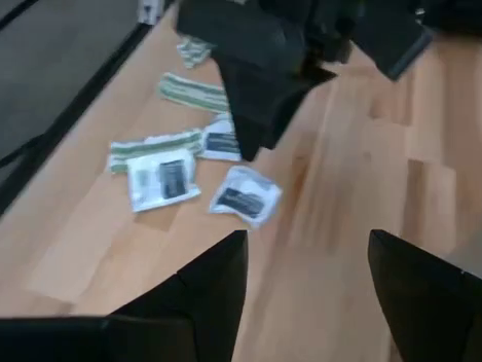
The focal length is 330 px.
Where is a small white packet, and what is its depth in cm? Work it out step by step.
Pixel: (159, 171)
Edge pixels: (128, 186), (194, 171)
Apparent size = √((194 - 128)² + (186 - 171)²) = 68 px
Actual size ≈ 5.7 cm
Depth = focal length × actual size / apparent size = 330 × 5.7 / 68 = 27.7 cm
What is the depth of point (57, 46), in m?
1.609
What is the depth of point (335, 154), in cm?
31.3
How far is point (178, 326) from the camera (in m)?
0.052
